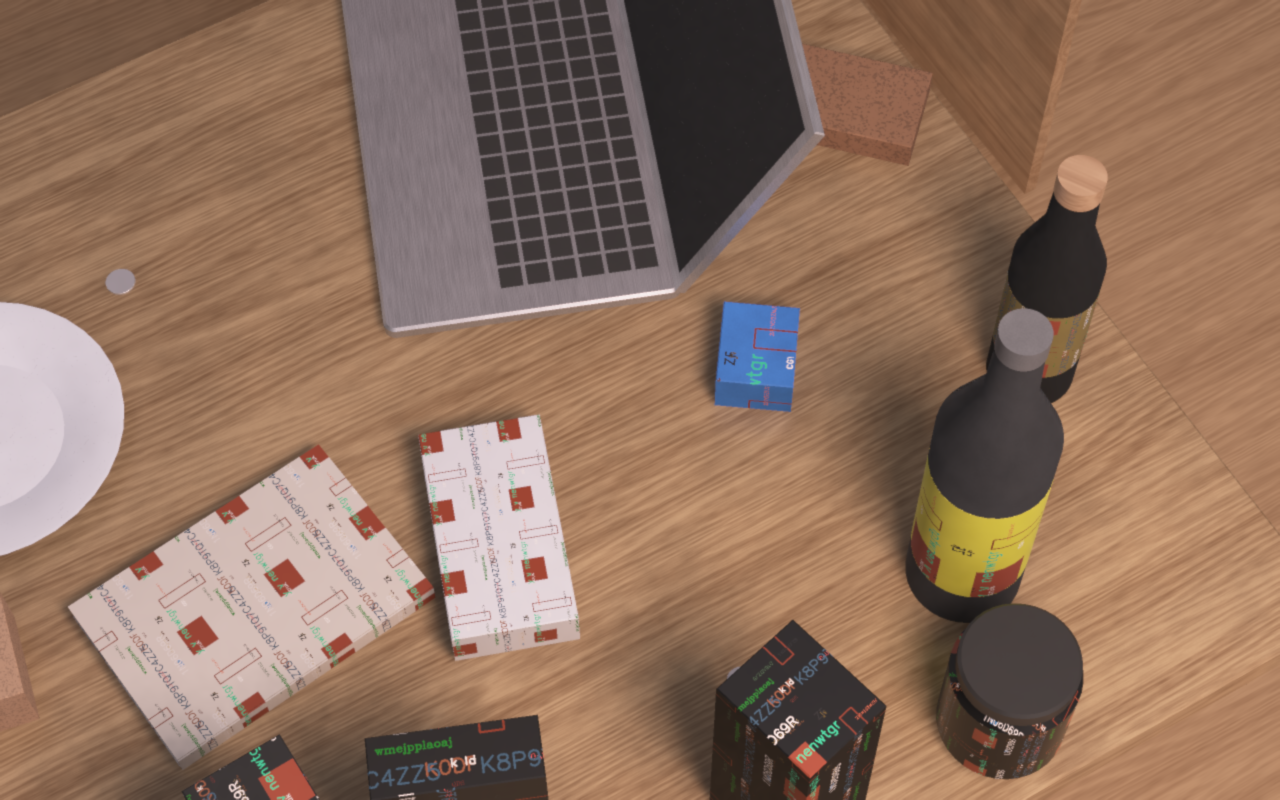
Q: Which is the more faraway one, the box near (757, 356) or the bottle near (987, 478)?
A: The box.
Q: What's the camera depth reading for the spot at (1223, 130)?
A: About 2.56 m.
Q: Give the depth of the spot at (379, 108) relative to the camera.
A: About 1.73 m.
